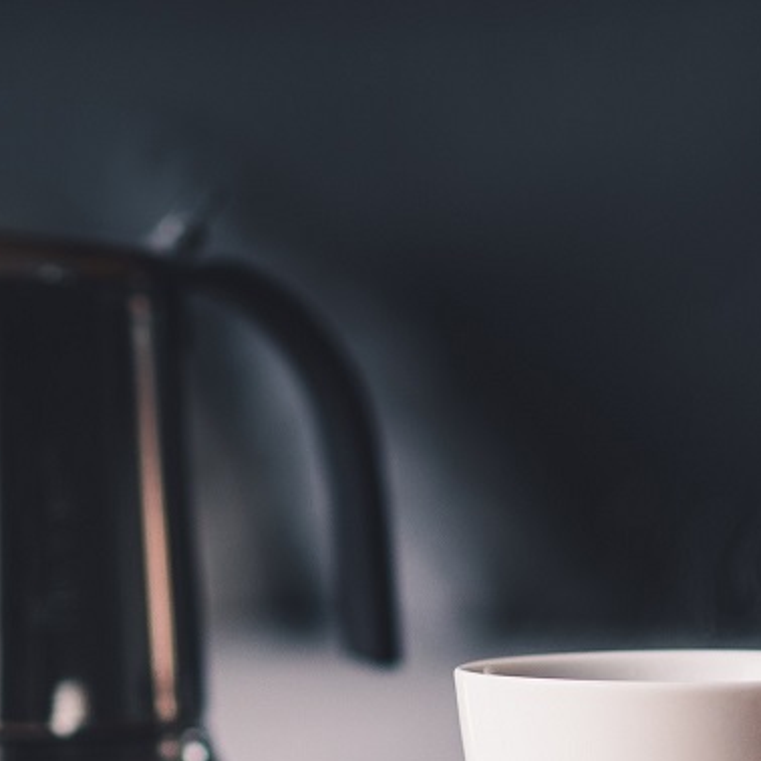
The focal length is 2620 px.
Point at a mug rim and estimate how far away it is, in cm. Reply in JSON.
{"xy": [685, 669], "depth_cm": 54.0}
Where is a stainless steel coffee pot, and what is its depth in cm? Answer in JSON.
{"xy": [37, 625], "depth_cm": 62.4}
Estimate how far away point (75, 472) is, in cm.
63.1
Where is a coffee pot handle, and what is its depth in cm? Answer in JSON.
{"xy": [339, 449], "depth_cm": 66.1}
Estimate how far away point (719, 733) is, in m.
0.478
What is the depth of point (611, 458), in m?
0.885
